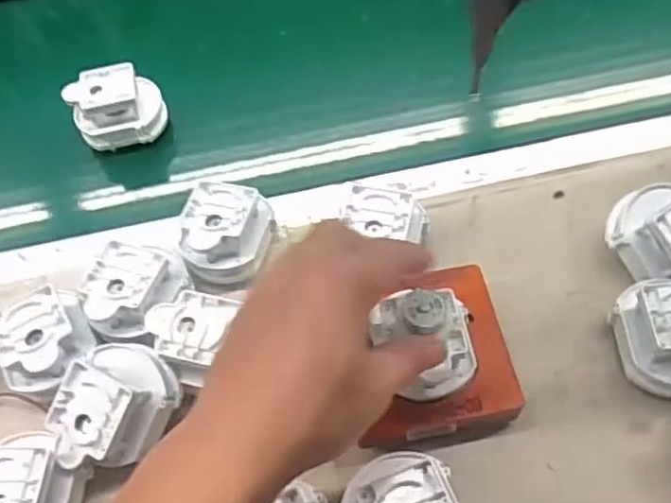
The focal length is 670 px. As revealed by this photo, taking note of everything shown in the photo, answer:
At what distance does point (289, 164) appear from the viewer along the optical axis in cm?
56.1

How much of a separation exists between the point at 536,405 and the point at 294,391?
0.202 m

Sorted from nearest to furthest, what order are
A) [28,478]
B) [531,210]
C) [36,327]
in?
[28,478], [36,327], [531,210]

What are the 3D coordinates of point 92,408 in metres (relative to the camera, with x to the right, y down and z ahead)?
(-0.137, 0.088, 0.378)

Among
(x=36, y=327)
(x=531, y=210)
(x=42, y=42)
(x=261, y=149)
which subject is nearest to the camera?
(x=36, y=327)

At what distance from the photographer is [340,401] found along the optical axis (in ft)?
0.913

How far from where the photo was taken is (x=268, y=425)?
0.263 m

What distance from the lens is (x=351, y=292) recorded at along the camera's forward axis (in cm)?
28.7

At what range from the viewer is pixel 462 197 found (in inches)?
19.62

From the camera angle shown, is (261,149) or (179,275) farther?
(261,149)

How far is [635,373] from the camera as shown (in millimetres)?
398

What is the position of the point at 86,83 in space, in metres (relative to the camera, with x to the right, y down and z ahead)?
(-0.197, -0.133, 0.534)

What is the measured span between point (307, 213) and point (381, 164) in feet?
0.264

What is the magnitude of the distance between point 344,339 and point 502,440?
17.3 centimetres

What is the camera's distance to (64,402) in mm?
383

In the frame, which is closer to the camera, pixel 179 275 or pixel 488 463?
pixel 488 463

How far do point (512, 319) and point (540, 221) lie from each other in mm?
82

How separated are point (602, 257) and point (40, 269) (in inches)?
15.88

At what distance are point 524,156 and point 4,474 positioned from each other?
0.412 meters

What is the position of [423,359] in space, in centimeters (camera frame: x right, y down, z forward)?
(4.4, 5.4, 33.6)

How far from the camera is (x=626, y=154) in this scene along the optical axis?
50.5 cm

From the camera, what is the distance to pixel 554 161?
0.518 meters
